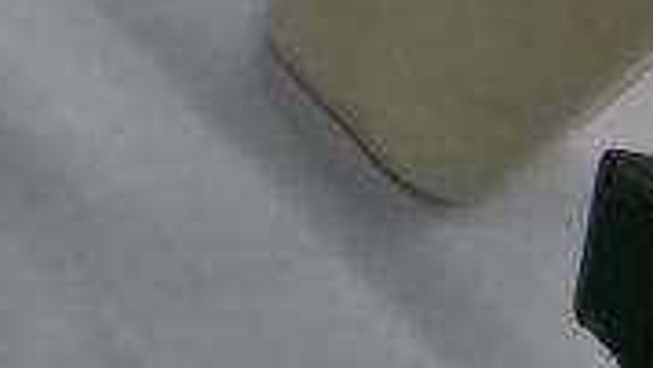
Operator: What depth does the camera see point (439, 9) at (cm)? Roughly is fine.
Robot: 17
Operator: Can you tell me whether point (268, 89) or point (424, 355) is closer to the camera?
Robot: point (424, 355)
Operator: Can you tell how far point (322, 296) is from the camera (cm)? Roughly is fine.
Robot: 18
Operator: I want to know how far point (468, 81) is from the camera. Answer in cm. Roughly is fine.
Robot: 18
